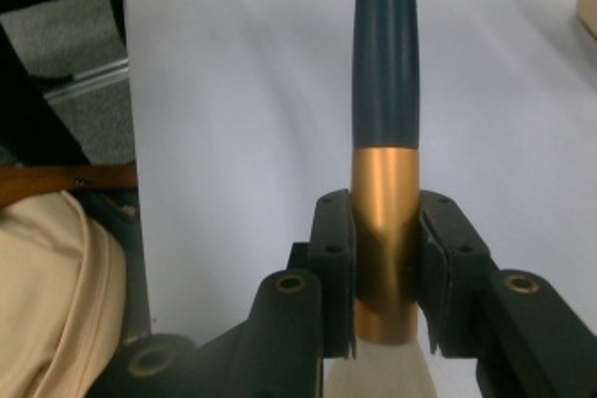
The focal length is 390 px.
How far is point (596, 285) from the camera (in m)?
0.188
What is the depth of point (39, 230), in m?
0.271
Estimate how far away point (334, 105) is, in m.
0.251
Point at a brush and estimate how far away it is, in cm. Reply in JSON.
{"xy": [386, 61], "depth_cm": 7.6}
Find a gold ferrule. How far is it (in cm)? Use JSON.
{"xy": [386, 166], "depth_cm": 7.7}
